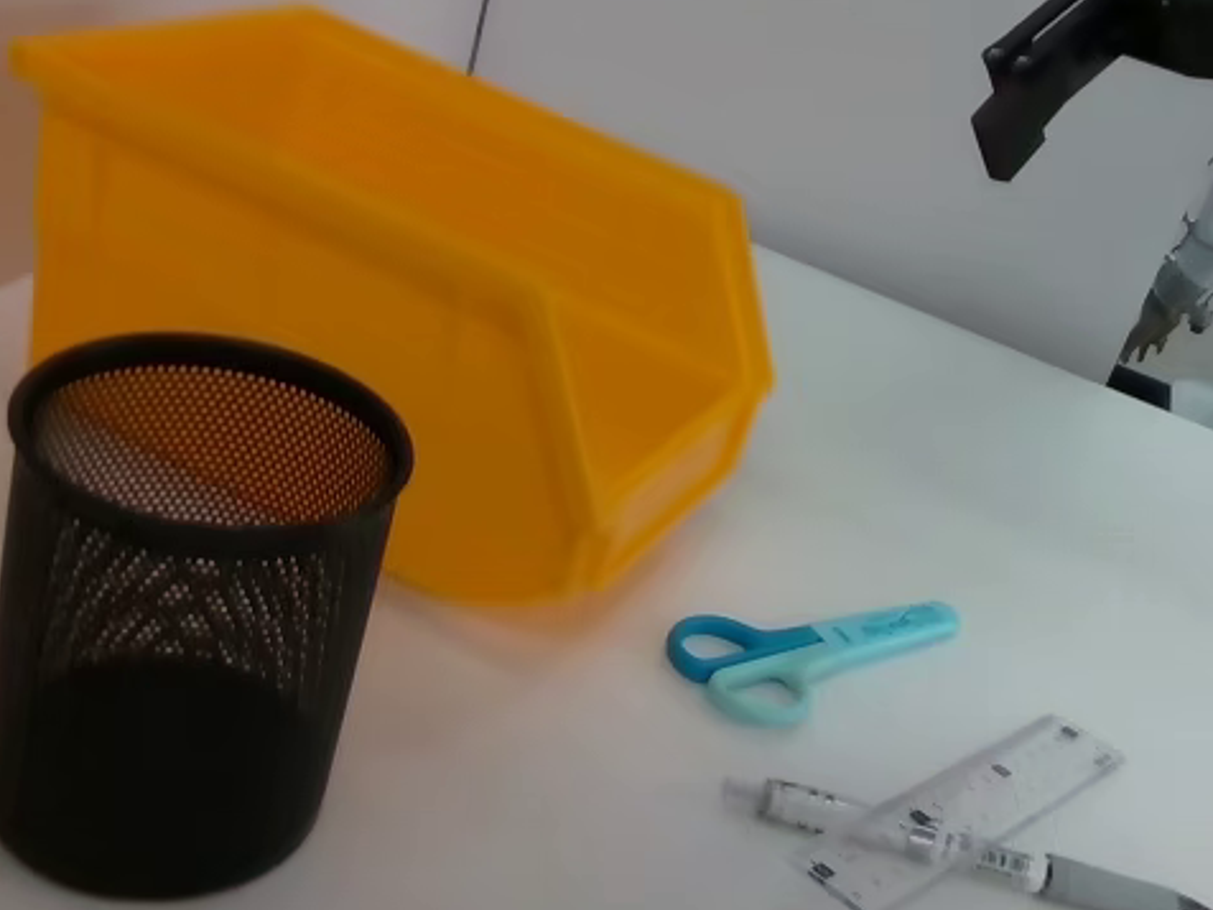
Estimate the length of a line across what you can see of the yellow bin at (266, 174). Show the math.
Physical size ≈ 24.1 cm
Edges: (42, 155), (738, 459)
Size in the image = √((738 - 42)² + (459 - 155)²) = 759 px
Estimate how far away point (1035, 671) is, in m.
0.55
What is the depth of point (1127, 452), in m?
0.76
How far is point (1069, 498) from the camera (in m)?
0.69
